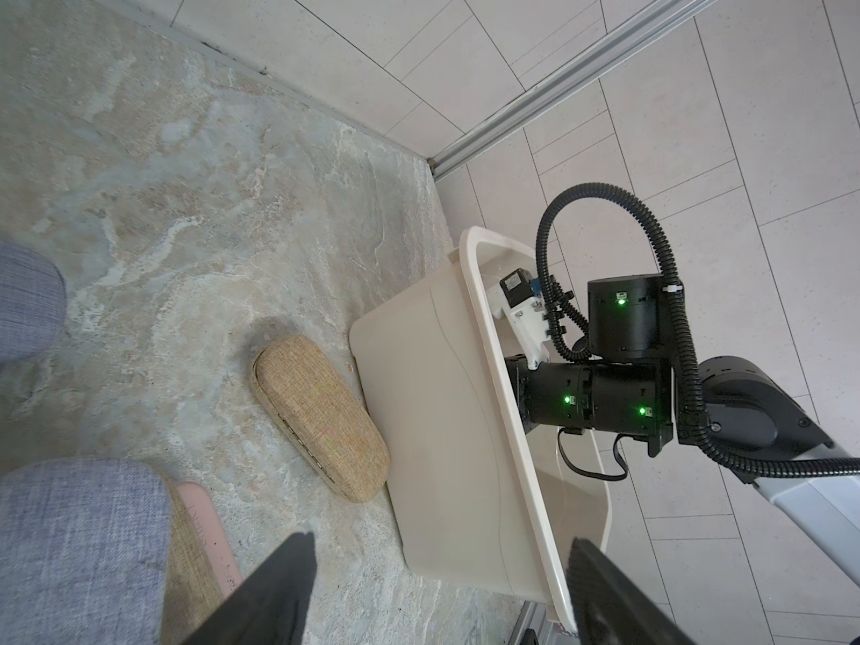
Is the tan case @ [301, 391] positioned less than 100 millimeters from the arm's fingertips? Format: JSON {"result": false}
